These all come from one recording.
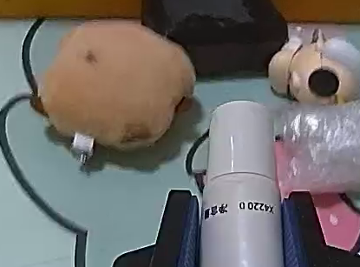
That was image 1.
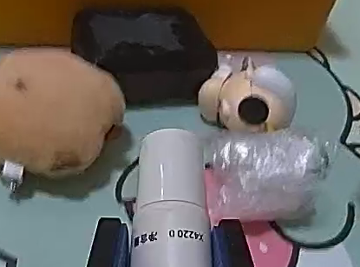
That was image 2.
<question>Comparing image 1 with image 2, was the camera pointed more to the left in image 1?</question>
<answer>yes</answer>
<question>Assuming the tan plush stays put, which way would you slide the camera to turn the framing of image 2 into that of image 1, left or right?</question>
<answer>left</answer>
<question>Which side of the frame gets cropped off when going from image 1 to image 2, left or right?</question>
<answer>left</answer>
